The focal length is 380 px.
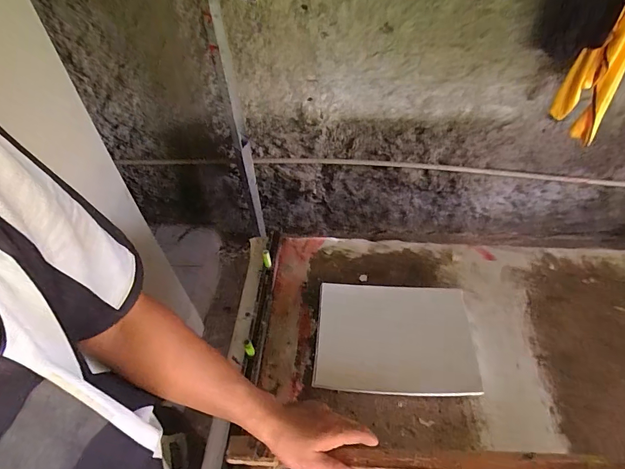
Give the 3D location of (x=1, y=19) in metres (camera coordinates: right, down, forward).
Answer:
(-0.608, -0.421, 0.737)

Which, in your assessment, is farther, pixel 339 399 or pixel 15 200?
pixel 339 399

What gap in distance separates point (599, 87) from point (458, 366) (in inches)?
37.38

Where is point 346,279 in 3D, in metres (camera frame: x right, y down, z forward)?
(0.069, 0.092, 0.773)

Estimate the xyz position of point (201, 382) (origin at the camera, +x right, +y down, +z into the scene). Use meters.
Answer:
(-0.133, 0.178, 0.454)

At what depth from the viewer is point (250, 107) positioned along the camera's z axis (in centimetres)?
134.2

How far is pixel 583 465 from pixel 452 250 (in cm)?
42.4

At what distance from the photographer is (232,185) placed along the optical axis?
1609 mm

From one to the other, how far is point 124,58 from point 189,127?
0.288 metres

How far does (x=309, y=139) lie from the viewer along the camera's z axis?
56.46 inches

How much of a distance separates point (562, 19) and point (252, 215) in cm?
129.5

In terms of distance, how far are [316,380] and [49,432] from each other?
410 mm

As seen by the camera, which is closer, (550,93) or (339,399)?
(339,399)

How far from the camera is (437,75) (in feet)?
4.067

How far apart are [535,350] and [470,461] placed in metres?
0.272

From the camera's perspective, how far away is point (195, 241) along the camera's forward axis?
1726 mm

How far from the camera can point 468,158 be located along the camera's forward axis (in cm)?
146.2

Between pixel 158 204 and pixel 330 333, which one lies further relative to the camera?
pixel 158 204

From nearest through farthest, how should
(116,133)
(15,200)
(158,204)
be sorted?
1. (15,200)
2. (116,133)
3. (158,204)

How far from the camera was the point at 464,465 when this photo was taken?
18.54 inches

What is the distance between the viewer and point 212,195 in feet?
5.440

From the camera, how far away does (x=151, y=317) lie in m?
0.432

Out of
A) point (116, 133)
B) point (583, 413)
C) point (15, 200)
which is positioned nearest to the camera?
point (15, 200)
